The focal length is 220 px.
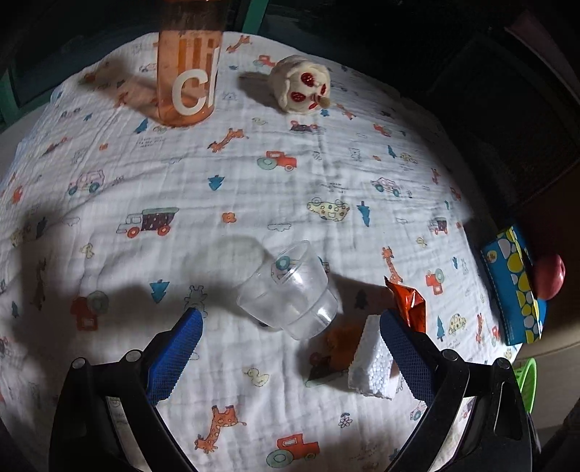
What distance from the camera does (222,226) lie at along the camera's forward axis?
0.611 ft

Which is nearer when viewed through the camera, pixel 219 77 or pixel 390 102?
pixel 219 77

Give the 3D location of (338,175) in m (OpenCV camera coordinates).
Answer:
(0.058, -0.085, 0.254)

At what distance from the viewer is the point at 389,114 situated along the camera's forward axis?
0.399 meters

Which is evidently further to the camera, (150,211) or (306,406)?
(150,211)

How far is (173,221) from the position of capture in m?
0.174

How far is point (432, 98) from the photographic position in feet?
1.639

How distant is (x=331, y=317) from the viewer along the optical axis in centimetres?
14.7

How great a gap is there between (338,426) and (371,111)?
50.5cm

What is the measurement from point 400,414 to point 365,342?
0.382ft

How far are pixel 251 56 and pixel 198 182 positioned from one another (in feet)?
1.061

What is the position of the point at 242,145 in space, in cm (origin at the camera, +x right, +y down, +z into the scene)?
(-5.3, -11.5, 23.0)

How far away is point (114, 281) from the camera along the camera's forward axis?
0.451ft

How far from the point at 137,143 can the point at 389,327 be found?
28.8 cm

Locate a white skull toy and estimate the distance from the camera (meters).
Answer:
[303,85], 0.230 meters

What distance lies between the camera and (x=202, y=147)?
0.213 m

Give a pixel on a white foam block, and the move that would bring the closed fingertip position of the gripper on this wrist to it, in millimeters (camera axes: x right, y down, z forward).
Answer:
[373,358], offset (60, 43, 5)

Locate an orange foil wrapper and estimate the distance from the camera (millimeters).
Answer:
(410, 303), 161 millimeters

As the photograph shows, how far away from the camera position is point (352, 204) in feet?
0.795

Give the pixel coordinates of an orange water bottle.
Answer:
[189,73]

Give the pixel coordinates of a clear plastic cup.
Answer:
[288, 289]
